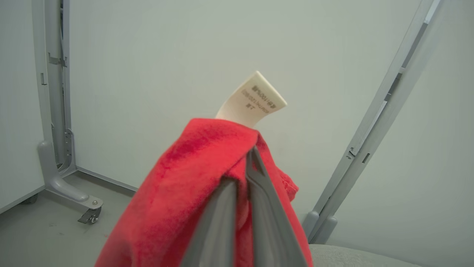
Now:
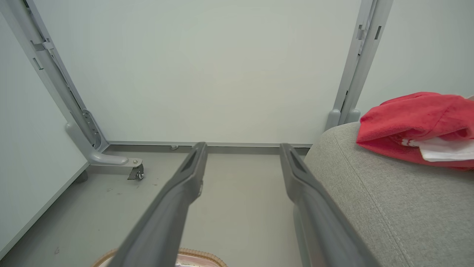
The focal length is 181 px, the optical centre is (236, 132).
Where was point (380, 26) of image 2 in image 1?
[368, 154]
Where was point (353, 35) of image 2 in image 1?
[344, 152]
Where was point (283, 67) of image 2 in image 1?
[276, 159]
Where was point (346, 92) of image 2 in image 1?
[329, 197]
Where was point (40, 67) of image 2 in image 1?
[43, 83]
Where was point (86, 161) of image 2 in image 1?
[43, 184]
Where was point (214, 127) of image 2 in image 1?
hidden
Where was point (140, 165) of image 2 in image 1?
[99, 208]
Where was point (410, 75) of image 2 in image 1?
[388, 201]
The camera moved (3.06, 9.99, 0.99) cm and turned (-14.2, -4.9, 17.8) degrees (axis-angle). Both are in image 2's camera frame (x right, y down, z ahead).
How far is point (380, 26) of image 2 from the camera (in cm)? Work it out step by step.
In image 1: (368, 154)
Lens distortion: too large to triangulate
Depth by eye ≈ 50.2 cm
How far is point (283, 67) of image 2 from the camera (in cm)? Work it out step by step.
In image 1: (276, 159)
Lens distortion: small
With the camera's turn undone = (276, 159) rotated by (14.2, 4.9, -17.8) degrees = (292, 98)
Parallax in y = 98 - 67 = 31 px
Pixels from centre = 98 - 132 = -34 px
Depth = (focal length · move down - pixels from centre · move ahead) / parallax = (181 · 9.99 - (-34) · 0.99) / 31 = (1808.19 - (-33.66)) / 31 = 1841.85 / 31 = 59.4 cm
